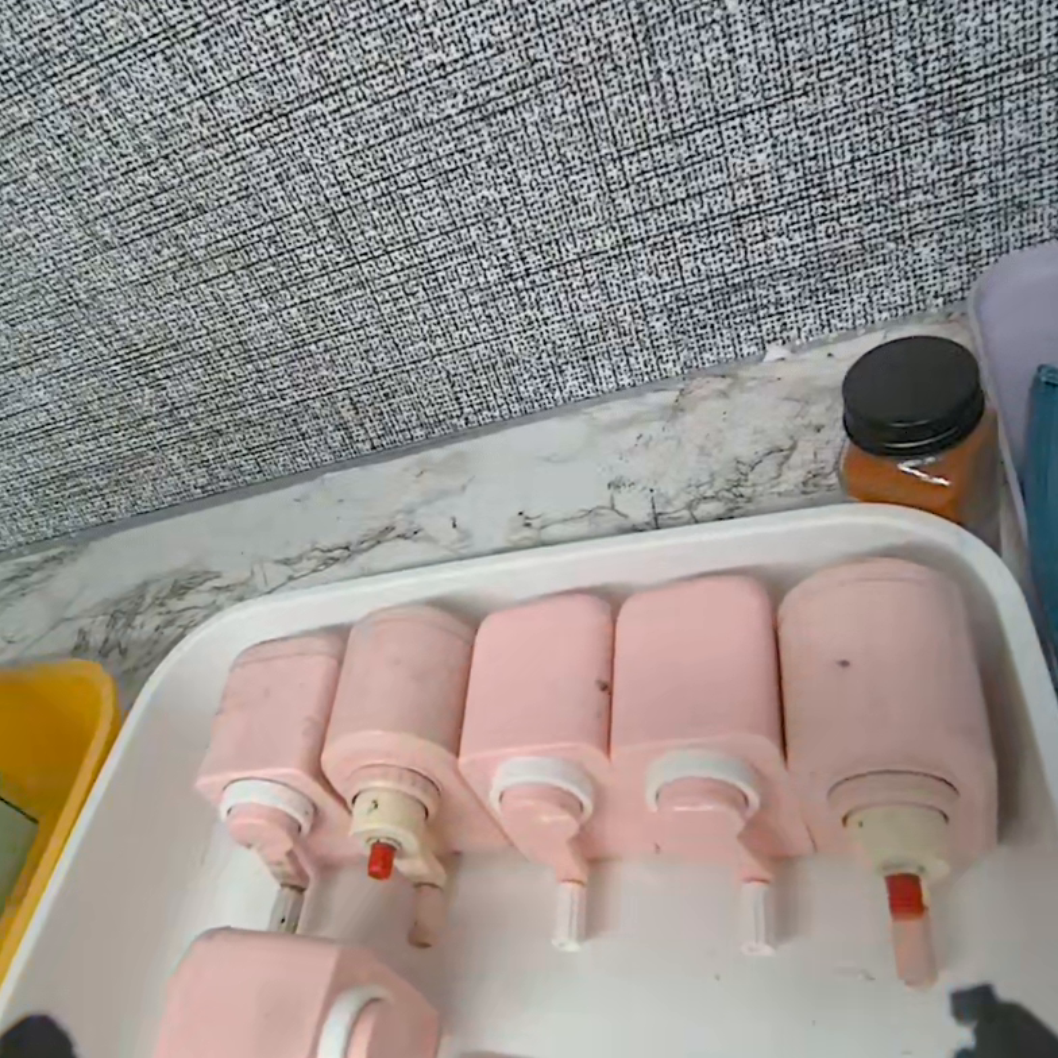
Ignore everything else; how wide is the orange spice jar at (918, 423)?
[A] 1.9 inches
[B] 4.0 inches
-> A
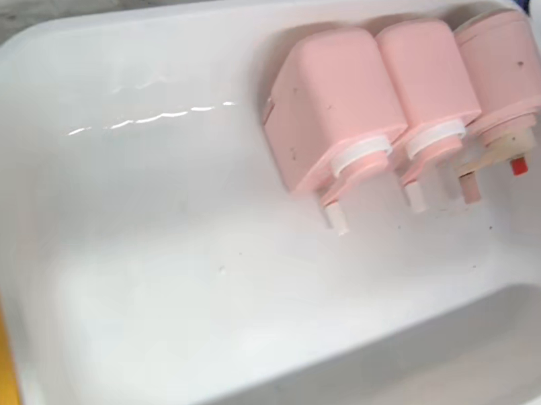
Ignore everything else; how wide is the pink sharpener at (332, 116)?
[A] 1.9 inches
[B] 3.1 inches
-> B
